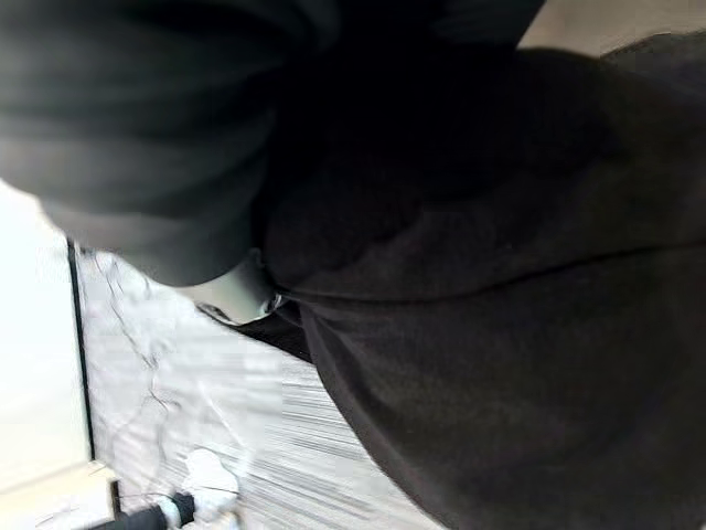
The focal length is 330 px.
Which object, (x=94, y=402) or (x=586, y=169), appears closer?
(x=586, y=169)

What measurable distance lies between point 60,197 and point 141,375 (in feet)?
4.881

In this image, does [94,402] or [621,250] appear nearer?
[621,250]

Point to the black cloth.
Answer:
[495, 330]

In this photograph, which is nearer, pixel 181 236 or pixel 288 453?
pixel 181 236

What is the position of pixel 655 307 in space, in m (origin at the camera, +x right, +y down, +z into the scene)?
(0.057, 0.005, 0.061)

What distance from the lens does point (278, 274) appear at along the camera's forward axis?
85 mm

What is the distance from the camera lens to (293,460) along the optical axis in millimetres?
767

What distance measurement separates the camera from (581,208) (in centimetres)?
6.4

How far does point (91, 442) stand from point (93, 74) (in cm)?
218.9

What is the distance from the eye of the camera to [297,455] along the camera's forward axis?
0.757 meters

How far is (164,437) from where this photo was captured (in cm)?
120.0

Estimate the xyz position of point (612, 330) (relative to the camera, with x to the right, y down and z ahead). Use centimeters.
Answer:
(5.0, 1.0, 6.2)

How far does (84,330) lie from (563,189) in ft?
7.155

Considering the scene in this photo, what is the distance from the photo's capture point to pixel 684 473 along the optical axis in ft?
0.201

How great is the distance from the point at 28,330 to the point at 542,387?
82.22 inches

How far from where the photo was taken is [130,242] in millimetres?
69

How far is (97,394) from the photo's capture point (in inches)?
65.30
